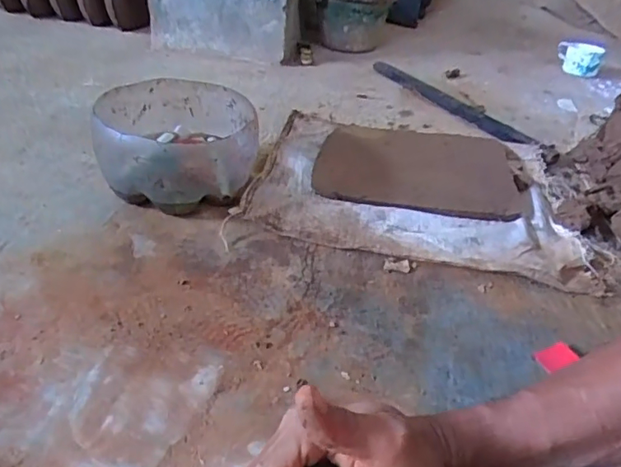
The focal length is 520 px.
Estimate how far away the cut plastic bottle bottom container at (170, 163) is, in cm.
81.6
